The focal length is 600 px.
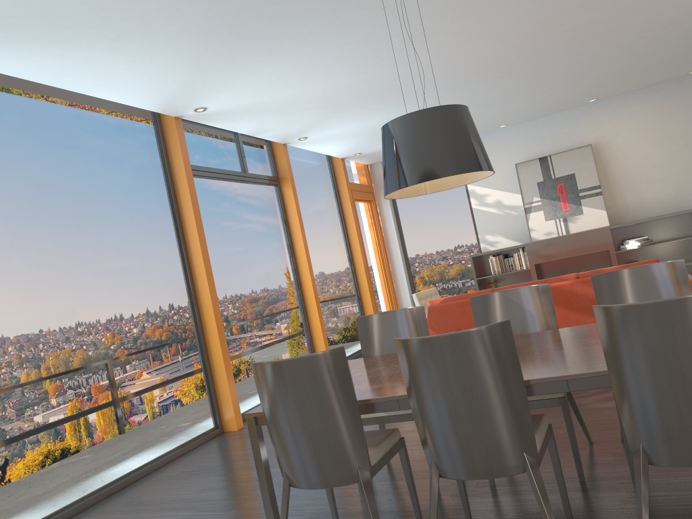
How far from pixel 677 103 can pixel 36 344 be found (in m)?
9.22

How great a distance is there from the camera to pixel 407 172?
283 centimetres

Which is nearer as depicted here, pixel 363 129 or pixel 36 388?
pixel 36 388

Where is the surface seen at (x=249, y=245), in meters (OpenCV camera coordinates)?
(-1.14, -0.10, 7.06)

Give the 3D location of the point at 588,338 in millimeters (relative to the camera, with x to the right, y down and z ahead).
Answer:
(1174, 410, 2903)

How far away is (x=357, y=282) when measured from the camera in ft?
31.9

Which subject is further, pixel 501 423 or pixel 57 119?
pixel 57 119

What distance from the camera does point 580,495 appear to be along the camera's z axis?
2857 mm

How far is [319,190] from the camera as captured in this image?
9206 mm

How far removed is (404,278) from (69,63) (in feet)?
24.4

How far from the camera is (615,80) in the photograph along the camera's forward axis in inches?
329

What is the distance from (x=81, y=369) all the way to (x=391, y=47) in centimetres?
371

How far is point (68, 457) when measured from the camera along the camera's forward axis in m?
4.30

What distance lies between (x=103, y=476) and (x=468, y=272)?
24.2 feet

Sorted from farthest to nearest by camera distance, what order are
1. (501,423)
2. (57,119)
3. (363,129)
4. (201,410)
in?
(363,129)
(201,410)
(57,119)
(501,423)

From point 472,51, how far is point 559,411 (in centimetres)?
351

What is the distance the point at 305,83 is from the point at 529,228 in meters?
5.36

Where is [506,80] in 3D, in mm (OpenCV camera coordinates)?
(1919, -2082, 7164)

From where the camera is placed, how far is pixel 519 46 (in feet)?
19.8

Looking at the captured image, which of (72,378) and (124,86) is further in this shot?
(124,86)

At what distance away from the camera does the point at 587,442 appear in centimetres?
353

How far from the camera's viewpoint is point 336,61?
537 centimetres

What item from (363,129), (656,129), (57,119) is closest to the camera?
(57,119)
